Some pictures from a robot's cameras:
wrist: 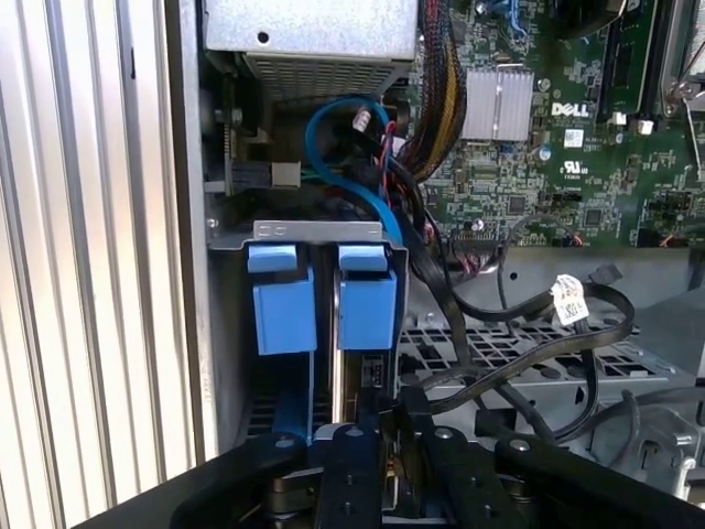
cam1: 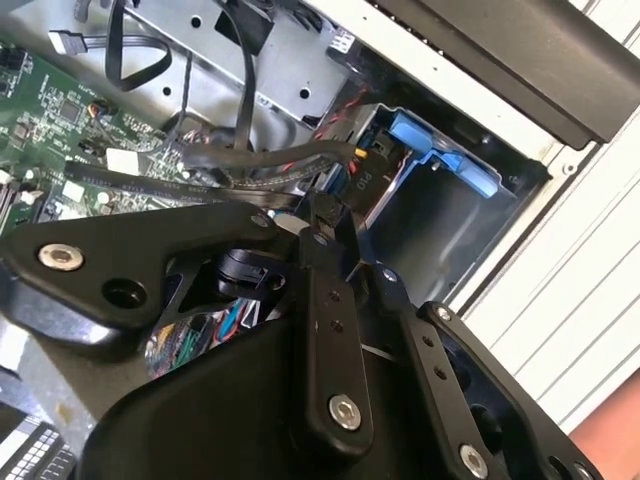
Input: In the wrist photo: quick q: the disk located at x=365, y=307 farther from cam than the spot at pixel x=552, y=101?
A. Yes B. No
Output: B. No
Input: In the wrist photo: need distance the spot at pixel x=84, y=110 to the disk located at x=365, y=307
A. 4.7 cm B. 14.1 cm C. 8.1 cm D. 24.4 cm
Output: D. 24.4 cm
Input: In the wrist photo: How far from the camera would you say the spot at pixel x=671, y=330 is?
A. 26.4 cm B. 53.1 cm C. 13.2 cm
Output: A. 26.4 cm
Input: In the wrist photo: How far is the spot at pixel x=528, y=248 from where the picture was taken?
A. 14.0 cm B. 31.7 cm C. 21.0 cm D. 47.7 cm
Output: B. 31.7 cm
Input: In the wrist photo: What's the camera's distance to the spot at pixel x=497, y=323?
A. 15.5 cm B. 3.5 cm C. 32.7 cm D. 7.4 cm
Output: C. 32.7 cm
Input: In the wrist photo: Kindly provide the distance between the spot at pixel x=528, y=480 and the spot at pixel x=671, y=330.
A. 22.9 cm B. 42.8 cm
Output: A. 22.9 cm
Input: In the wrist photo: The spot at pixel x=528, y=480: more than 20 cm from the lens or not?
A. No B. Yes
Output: A. No
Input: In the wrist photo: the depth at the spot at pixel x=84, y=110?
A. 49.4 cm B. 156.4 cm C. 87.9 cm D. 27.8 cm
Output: D. 27.8 cm
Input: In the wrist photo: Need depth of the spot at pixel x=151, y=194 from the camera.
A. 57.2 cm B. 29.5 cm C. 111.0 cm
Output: B. 29.5 cm
